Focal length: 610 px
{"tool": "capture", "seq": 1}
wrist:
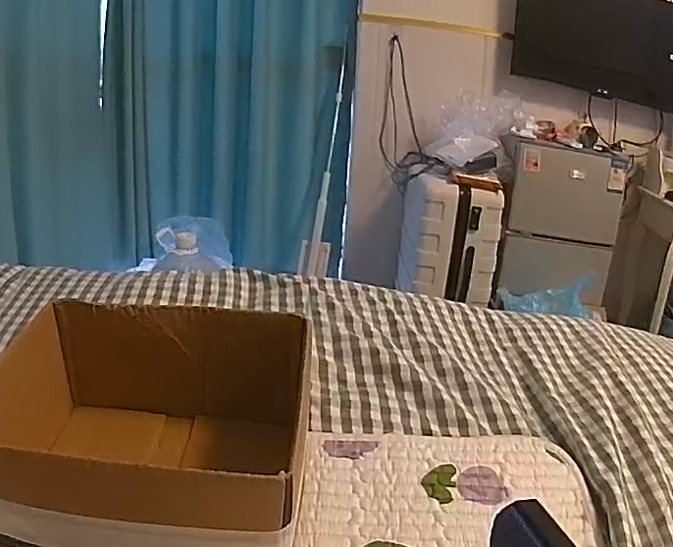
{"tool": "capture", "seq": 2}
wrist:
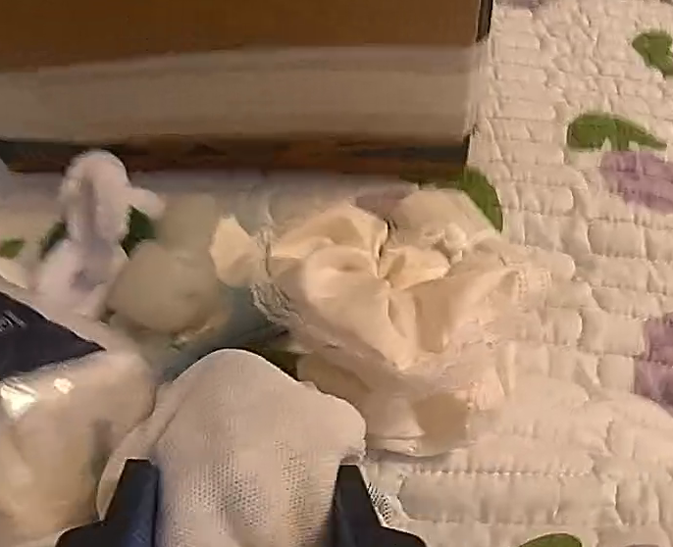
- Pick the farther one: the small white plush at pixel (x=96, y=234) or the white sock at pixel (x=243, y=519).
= small white plush
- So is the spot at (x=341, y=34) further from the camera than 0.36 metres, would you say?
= No
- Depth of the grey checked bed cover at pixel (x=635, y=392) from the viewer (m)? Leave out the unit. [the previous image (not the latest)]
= 0.60
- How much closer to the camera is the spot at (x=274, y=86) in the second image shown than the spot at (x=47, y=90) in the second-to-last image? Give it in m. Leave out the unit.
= 1.49
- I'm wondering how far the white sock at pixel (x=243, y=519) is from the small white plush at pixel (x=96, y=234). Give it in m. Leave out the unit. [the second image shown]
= 0.10
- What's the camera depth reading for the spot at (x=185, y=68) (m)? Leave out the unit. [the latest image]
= 0.20
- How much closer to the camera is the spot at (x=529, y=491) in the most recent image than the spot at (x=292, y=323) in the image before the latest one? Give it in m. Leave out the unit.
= 0.32
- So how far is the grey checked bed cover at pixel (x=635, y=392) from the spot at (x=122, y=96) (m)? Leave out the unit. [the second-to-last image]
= 2.14
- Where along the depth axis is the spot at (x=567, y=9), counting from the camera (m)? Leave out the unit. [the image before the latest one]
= 1.95
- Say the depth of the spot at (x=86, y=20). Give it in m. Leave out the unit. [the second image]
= 0.18
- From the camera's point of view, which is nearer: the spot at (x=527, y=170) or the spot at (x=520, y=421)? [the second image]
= spot at (x=520, y=421)
